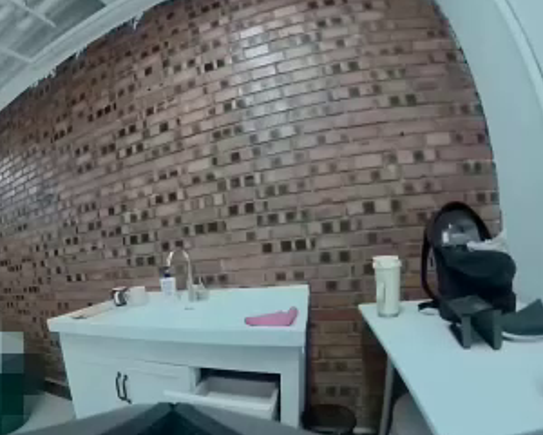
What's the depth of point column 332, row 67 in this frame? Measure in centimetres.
Roughly 123.2 cm.
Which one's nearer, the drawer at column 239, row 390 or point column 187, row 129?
The drawer at column 239, row 390 is the nearer one.
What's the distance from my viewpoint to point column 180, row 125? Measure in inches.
Looks like 51.6 in.
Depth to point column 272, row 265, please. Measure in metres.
1.215 m or so.
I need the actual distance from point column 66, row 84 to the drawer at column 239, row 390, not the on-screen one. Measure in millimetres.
The distance is about 2068 mm.
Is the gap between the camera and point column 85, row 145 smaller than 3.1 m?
Yep
